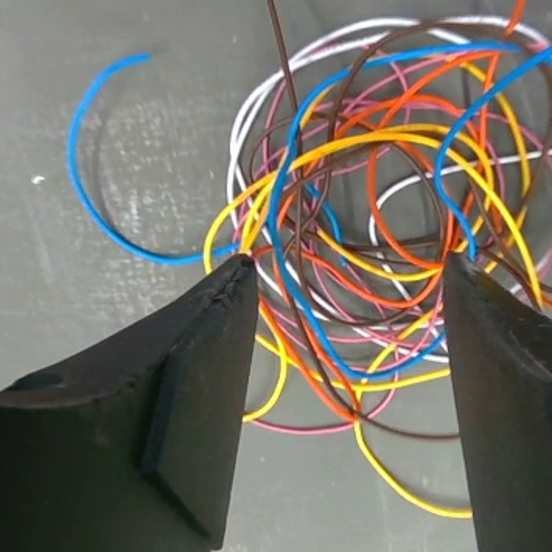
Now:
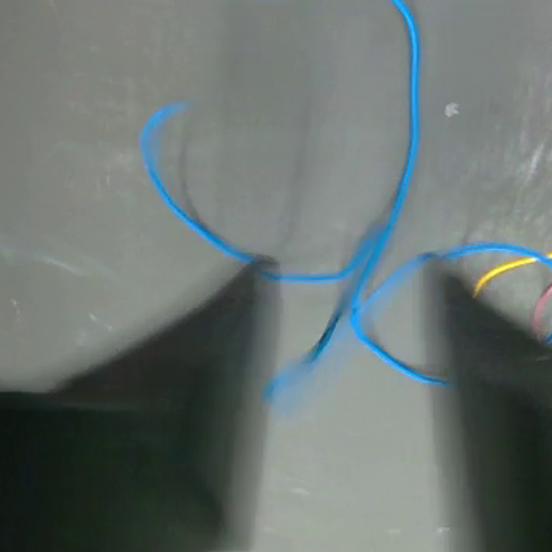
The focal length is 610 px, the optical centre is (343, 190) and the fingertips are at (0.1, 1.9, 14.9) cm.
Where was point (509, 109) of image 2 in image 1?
[89, 162]
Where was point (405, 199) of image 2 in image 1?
[31, 275]
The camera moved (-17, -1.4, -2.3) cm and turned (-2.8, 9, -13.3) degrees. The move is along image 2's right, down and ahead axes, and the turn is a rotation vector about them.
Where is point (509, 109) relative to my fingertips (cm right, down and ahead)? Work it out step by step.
In image 1: (89, 162)
Lens distortion: small
With the camera's turn undone = (89, 162) rotated by (2.8, -9, 13.3) degrees = (-15, 54)
Disparity in x = -15 - 509 = -524 px
Pixels from centre = -15 - 343 = -358 px
Depth = (focal length * move right - pixels from centre * move ahead) / disparity = (610 * (-17) - (-358) * (-2.3)) / (-524) = (-10370 - 823.4) / (-524) = -11193.4 / (-524) = 21.4 cm
Right of the camera = (x - centre x) * depth / focal length = (509 - 343) * 21.4 / 610 = 5.8 cm
Down from the camera = (y - centre y) * depth / focal length = (109 - 190) * 21.4 / 610 = -2.8 cm
Offset = (right, down, depth) - fingertips = (5.8, -2.8, 21.4) - (0.1, 1.9, 14.9) = (5.7, -4.7, 6.5) cm
Between the fingers? no
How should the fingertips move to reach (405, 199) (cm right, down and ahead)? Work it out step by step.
In image 1: (31, 275)
Lens distortion: small
With the camera's turn undone = (31, 275) rotated by (2.8, -9, 13.3) degrees = (-109, 159)
Disparity in x = -109 - 405 = -514 px
Pixels from centre = -109 - 343 = -452 px
Depth = (focal length * move right - pixels from centre * move ahead) / disparity = (610 * (-17) - (-452) * (-2.3)) / (-514) = (-10370 - 1039.6) / (-514) = -11409.6 / (-514) = 22.2 cm
Right of the camera = (x - centre x) * depth / focal length = (405 - 343) * 22.2 / 610 = 2.3 cm
Down from the camera = (y - centre y) * depth / focal length = (199 - 190) * 22.2 / 610 = 0.3 cm
Offset = (right, down, depth) - fingertips = (2.3, 0.3, 22.2) - (0.1, 1.9, 14.9) = (2.2, -1.6, 7.3) cm
Between the fingers? no
